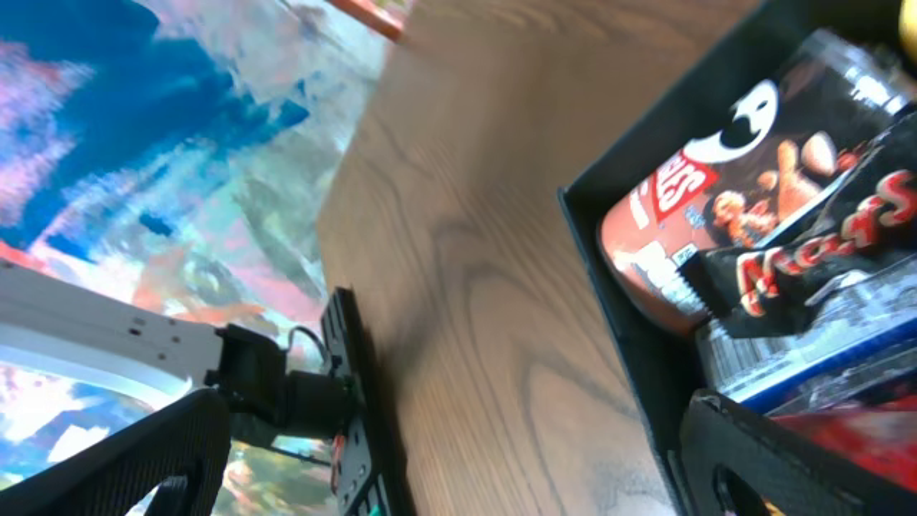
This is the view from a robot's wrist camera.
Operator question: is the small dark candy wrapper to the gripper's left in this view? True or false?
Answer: False
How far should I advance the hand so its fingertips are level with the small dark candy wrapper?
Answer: 4 cm
